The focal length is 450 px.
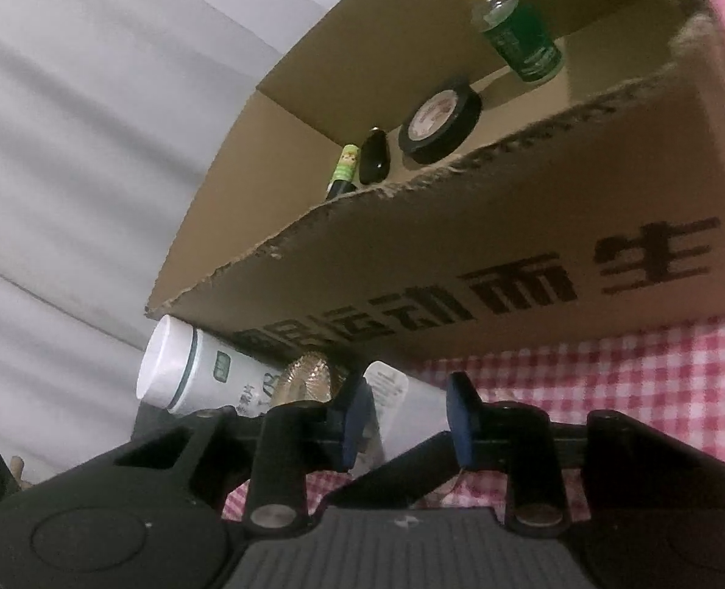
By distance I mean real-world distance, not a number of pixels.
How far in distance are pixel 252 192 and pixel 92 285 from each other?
2.852ft

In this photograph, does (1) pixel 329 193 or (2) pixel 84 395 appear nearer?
(1) pixel 329 193

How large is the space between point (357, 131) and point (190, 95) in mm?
1015

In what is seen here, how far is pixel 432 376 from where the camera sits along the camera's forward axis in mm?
206

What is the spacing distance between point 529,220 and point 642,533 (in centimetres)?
6.4

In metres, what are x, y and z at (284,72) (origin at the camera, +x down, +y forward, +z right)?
(-0.172, 0.323, -0.065)

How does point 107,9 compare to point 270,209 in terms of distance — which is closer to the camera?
point 270,209

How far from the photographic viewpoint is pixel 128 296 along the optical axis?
3.377 feet

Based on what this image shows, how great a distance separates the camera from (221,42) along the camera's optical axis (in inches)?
46.76

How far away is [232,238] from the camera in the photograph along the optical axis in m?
0.311

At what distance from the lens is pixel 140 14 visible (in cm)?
103.0

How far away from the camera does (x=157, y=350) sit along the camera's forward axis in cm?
21.6

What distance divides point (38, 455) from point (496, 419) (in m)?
1.143

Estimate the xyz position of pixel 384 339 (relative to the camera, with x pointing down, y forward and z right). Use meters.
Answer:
(0.019, 0.189, 0.009)

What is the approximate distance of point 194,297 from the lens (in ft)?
0.624

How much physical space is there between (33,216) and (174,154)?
42.6cm

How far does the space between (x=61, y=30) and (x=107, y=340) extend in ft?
2.811

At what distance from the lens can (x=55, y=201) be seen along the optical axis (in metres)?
0.924

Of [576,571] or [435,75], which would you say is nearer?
[576,571]

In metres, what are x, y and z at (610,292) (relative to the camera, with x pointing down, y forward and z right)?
(0.000, 0.110, 0.067)

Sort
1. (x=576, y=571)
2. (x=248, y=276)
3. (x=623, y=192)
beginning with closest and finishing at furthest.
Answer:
(x=576, y=571)
(x=623, y=192)
(x=248, y=276)

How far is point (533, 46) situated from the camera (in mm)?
210

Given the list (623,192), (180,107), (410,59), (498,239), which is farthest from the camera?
(180,107)
